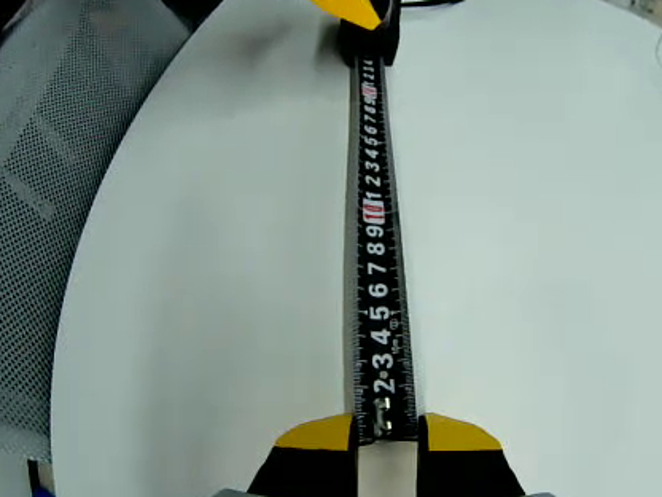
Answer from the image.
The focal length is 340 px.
The black numbered blade at [374, 211]: more than 40 centimetres from the lens or not?
Answer:
no
The spot at pixel [595, 281]: more than 5.8 centimetres from the lens or not?
Answer:
yes
The spot at pixel [412, 16]: more than 10 centimetres from the lens or not?
Answer:
yes
The spot at pixel [459, 313]: more than 32 centimetres from the lens or not?
Answer:
no
